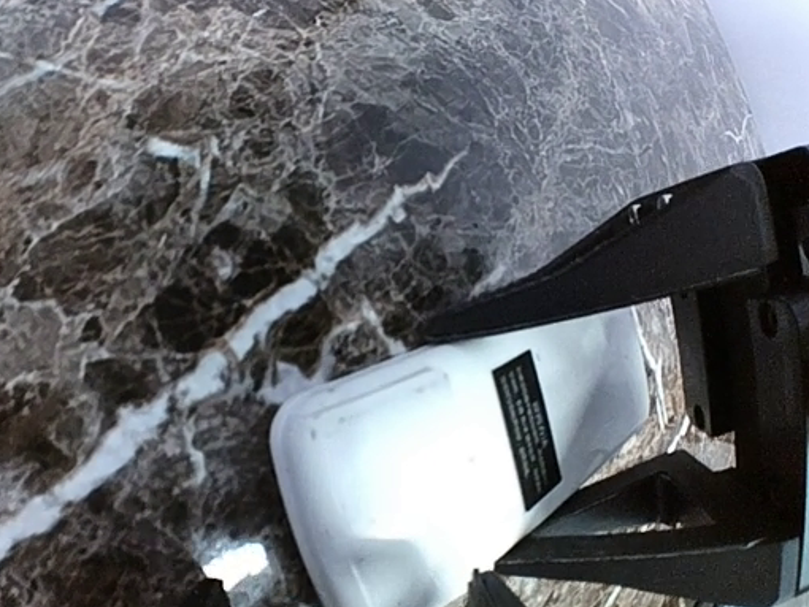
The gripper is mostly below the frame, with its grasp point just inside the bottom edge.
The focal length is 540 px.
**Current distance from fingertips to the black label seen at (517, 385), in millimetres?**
~63 millimeters

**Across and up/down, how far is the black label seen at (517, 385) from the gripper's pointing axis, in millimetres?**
right: 40 millimeters / up: 21 millimeters

